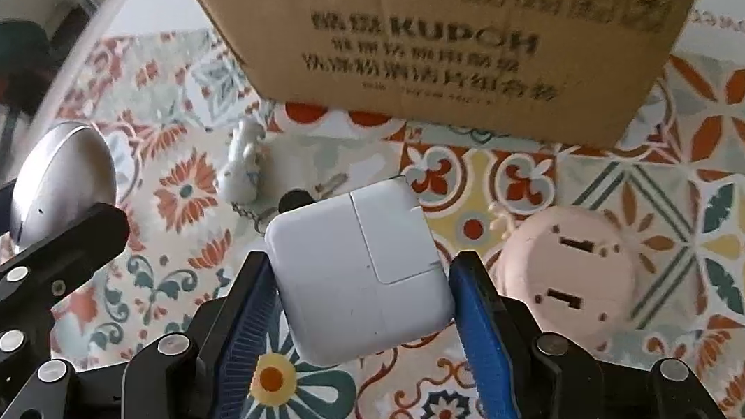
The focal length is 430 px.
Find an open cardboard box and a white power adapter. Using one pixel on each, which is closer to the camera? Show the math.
Open cardboard box: pixel (426, 8), depth ≈ 16.9 cm
White power adapter: pixel (363, 274), depth ≈ 9.9 cm
Compare the depths: 9.9 < 16.9
Closer to the camera: white power adapter
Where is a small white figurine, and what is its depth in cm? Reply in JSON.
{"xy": [244, 169], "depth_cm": 24.2}
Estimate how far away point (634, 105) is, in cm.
18.0
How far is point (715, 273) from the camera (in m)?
0.178
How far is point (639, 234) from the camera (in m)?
0.201
